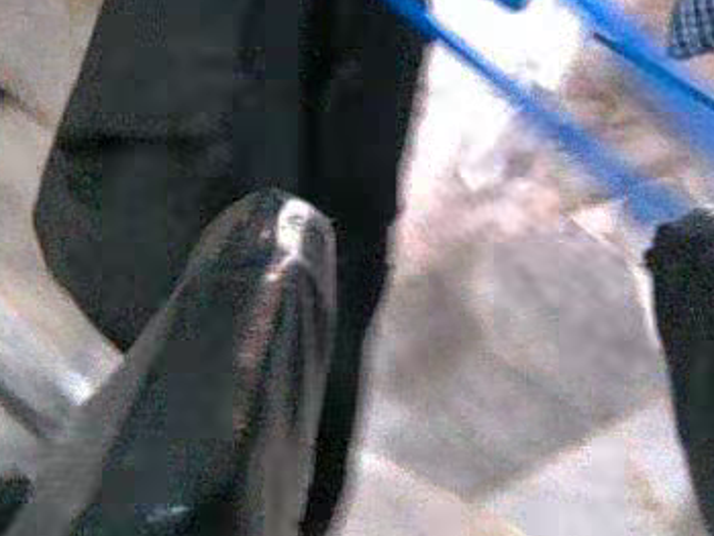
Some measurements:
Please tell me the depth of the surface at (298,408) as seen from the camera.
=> 8 centimeters
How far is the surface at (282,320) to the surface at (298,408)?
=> 1 centimeter
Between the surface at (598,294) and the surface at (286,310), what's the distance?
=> 113 centimeters
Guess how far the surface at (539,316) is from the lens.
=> 111 centimeters
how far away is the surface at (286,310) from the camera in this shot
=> 7 centimeters
